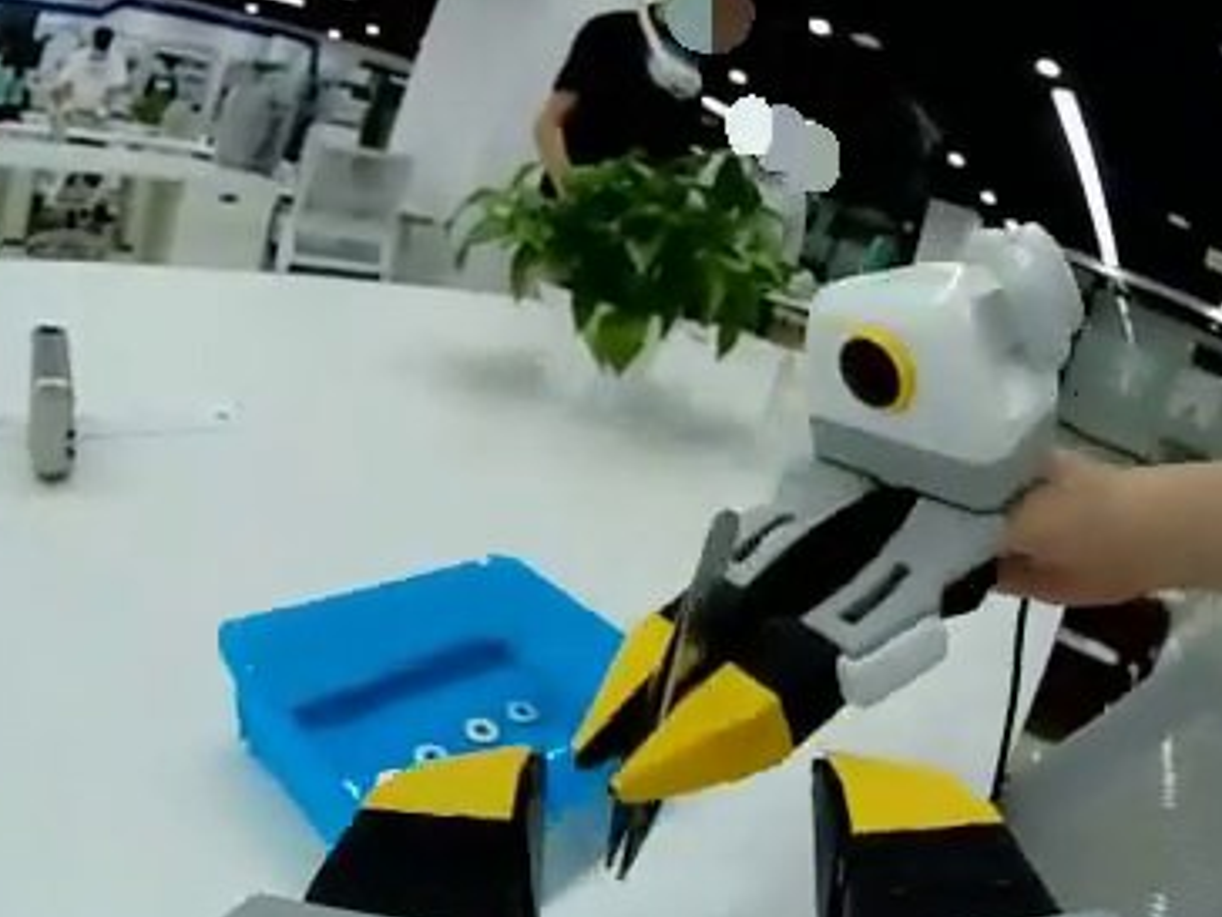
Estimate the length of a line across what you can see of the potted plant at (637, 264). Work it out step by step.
Physical size: about 32.2 cm
Endpoints: (512, 274), (783, 254)
Size in pixels = sqrt((783 - 512)^2 + (274 - 254)^2) = 272 px
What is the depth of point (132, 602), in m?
0.267
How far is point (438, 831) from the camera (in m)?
0.077
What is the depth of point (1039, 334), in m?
0.185
